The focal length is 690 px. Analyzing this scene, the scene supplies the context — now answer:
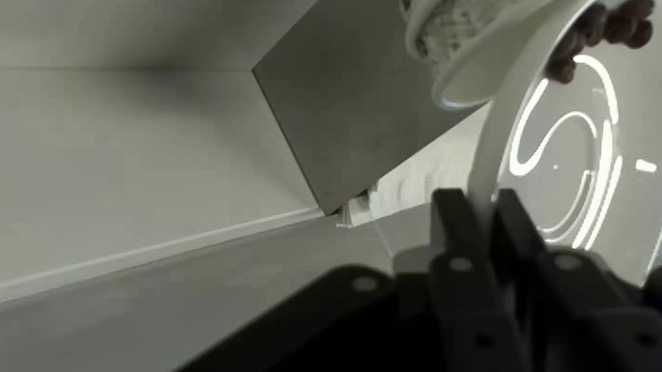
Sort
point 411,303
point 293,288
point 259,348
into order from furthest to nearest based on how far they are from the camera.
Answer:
1. point 293,288
2. point 411,303
3. point 259,348

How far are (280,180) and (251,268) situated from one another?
0.200 feet

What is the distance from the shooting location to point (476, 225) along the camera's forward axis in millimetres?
145

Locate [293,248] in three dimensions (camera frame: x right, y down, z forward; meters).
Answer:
(-0.022, 0.037, 0.415)

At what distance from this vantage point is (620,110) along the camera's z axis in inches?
8.31

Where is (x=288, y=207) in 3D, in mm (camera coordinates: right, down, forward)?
(-25, 12, 417)

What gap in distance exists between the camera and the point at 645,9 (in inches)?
7.24

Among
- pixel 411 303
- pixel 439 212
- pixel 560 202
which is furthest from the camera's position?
pixel 560 202

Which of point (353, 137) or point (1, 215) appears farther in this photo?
point (353, 137)

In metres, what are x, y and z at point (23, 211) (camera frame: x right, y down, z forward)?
(-0.136, 0.011, 0.312)

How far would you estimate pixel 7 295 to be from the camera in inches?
11.65

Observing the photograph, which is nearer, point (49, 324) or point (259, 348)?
point (259, 348)

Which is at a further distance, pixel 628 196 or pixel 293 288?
pixel 293 288

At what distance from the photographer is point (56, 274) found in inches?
12.28

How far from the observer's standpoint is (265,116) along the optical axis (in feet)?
1.42

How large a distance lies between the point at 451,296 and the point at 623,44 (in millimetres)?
122

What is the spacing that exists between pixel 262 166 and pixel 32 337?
0.16 m

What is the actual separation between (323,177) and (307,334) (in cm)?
31.8

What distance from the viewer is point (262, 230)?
1.322 ft

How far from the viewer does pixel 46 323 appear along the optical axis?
0.30 meters

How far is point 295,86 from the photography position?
0.42m

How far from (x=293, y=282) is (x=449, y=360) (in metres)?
0.32

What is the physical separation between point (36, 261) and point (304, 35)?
19.1 centimetres
